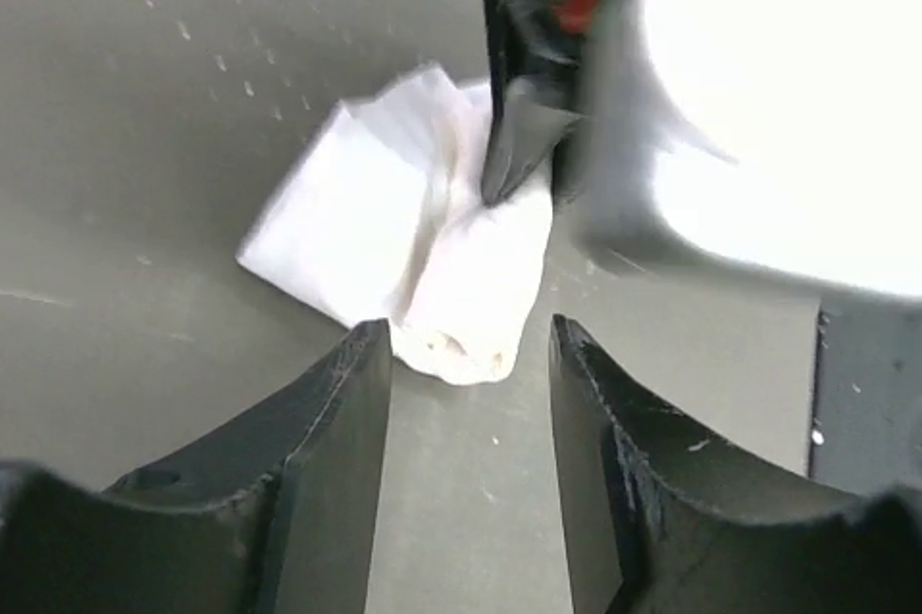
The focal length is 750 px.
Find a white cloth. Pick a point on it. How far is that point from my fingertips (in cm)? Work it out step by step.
Where the fingertips would meet: at (466, 338), depth: about 14.9 cm
White cloth: at (378, 230), depth: about 23.0 cm
Forward = object depth - fingertip depth = 23.0 - 14.9 = 8.1 cm
Right of the fingertips: about -2.7 cm
Down from the fingertips: about -2.3 cm
Total distance = sqrt(forward^2 + right^2 + down^2) = sqrt(8.1^2 + (-2.7)^2 + (-2.3)^2) = 8.8 cm
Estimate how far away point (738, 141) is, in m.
0.083
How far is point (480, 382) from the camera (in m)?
0.236
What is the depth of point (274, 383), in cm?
22.1
